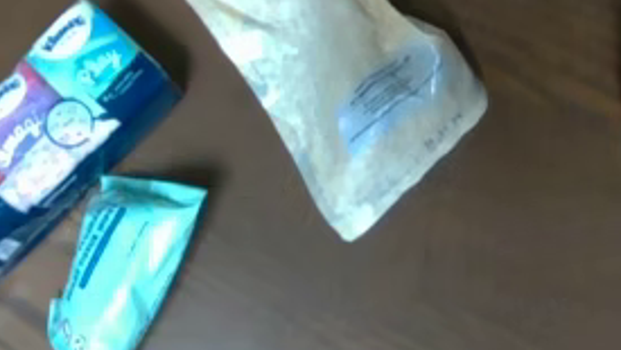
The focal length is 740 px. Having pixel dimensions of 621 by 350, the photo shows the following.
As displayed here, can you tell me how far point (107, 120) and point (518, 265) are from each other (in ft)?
0.802

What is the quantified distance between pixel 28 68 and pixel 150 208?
10.7 centimetres

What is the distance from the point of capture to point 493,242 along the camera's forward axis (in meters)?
0.437

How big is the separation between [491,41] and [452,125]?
77 millimetres

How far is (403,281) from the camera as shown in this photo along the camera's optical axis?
17.11 inches

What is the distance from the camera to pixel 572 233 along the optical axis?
0.438 metres

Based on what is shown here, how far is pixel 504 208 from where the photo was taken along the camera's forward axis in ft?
1.445

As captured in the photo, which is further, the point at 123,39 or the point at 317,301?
the point at 317,301

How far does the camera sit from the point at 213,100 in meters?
0.453

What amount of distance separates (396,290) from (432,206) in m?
0.053

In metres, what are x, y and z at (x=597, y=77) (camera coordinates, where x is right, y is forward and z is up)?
(0.166, 0.452, 0.058)

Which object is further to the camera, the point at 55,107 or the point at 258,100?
the point at 258,100

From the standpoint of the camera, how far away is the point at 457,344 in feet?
1.406

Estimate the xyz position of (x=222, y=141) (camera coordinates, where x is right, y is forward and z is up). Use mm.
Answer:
(-55, 448, 21)

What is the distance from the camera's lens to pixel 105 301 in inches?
15.23

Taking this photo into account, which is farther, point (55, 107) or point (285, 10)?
point (285, 10)

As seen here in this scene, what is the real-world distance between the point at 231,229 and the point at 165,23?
13.9 cm

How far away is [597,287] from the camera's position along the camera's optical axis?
433mm

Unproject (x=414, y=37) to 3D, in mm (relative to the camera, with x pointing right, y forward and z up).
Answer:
(53, 390, 72)

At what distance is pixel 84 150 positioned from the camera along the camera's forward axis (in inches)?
15.50

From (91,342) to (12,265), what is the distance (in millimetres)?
86
